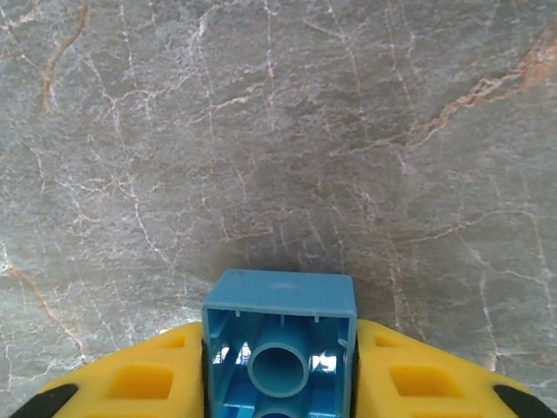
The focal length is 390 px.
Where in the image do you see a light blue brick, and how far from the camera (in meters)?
(279, 342), 0.080 meters

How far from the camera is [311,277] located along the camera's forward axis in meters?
0.094

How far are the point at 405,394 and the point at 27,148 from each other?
0.111 meters

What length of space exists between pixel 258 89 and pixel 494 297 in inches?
3.04

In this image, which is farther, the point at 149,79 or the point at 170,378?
the point at 149,79

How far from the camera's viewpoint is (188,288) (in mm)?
108

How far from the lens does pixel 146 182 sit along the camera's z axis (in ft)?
0.338

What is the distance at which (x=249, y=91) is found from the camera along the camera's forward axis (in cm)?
9.3

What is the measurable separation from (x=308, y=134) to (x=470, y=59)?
0.040 meters

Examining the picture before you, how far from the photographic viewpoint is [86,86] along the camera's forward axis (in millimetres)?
100

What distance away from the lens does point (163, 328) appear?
0.112 m

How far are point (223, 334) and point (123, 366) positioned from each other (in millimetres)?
22

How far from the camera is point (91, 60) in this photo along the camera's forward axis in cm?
9.8

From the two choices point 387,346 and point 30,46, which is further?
point 30,46

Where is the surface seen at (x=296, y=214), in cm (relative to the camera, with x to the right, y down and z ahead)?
(0.5, 0.1, 9.8)

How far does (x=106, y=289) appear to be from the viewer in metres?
0.112

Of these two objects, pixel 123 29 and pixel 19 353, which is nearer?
pixel 123 29

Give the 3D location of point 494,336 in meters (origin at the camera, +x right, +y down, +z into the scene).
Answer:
(0.054, 0.032, 0.096)
